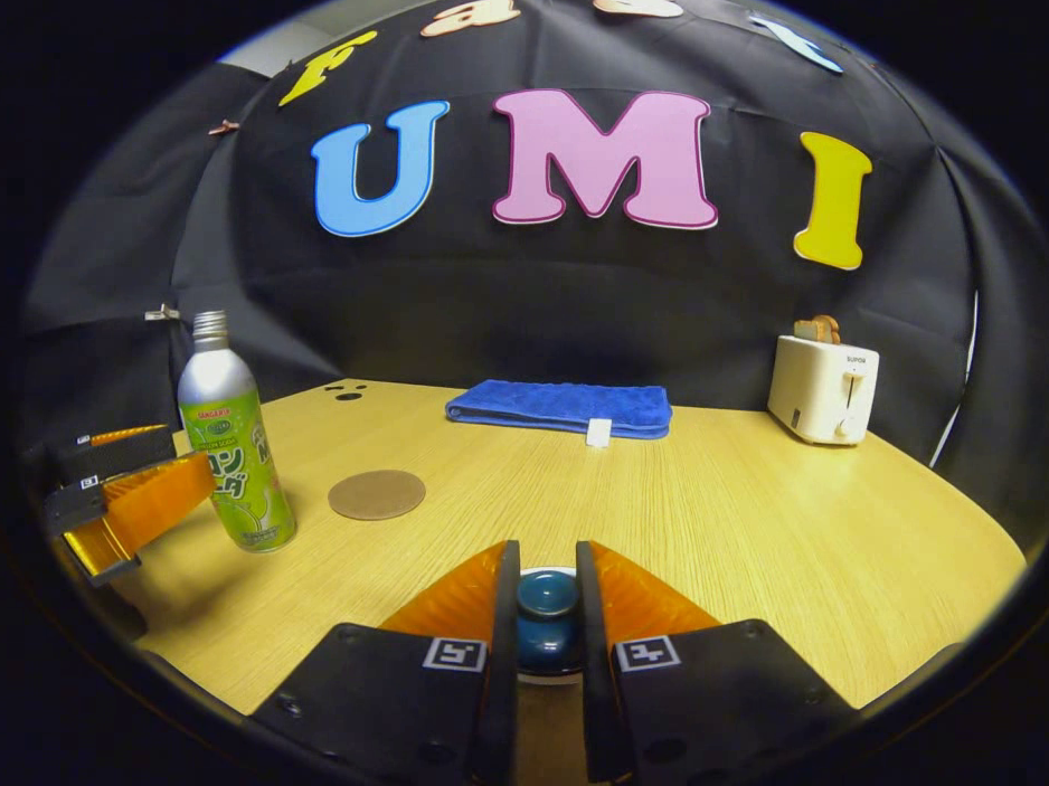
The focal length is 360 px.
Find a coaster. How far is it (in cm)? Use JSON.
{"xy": [376, 494], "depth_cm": 32.2}
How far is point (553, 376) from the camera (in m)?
0.724
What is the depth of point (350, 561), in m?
0.216
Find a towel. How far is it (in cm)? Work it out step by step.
Location: (559, 405)
Endpoints: (445, 410), (671, 417)
Size in pixels = √((671 − 445)² + (417 − 410)²) = 226 px
True size ≈ 38.3 cm
Distance from the camera = focal length × true size ÷ size in pixels = 360 × 38.3 ÷ 226 = 61.0 cm
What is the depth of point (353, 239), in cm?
61.8
